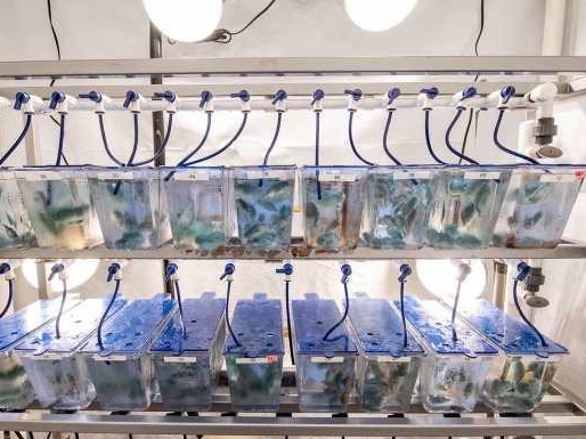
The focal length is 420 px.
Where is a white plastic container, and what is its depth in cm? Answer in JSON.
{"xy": [64, 356], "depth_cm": 88.8}
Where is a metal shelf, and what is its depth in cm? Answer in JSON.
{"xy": [307, 254], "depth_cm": 87.4}
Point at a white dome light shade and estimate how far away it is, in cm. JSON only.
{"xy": [181, 0], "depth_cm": 93.8}
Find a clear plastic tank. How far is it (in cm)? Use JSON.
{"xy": [1, 357], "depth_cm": 91.1}
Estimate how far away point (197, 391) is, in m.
0.931
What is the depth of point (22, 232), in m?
0.907
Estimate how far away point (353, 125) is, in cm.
132.5
